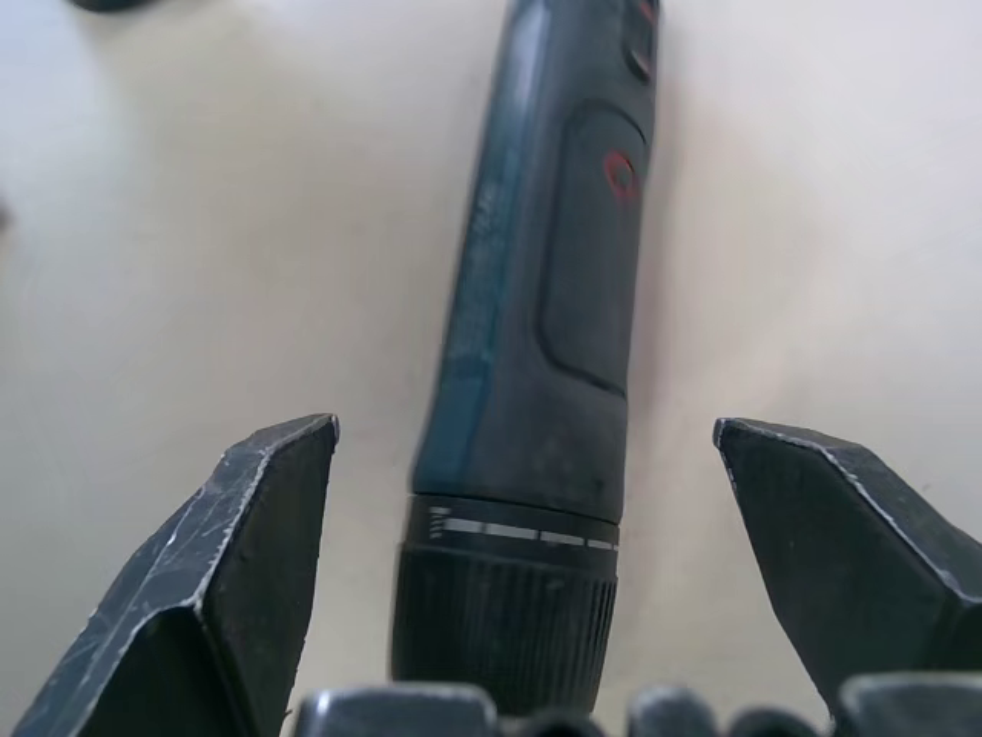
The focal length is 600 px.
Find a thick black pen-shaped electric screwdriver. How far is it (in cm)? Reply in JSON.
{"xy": [507, 587], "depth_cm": 8.4}
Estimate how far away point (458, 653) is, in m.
0.085
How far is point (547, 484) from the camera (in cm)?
9.0
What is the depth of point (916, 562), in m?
0.061
